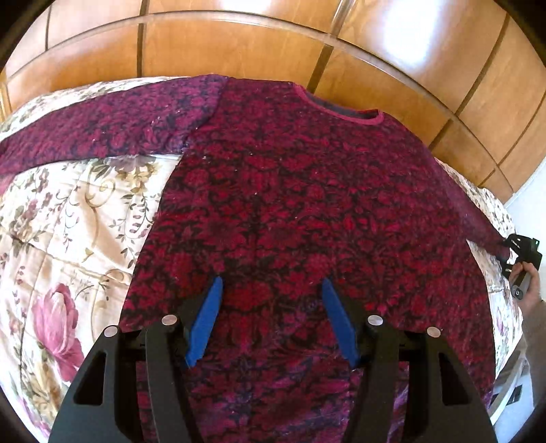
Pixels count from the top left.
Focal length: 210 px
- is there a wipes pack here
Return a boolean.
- false
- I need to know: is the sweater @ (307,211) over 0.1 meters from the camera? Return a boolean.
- true
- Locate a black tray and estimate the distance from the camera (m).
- not in view
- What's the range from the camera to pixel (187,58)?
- 0.30 meters
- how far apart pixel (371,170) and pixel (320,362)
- 0.20 meters
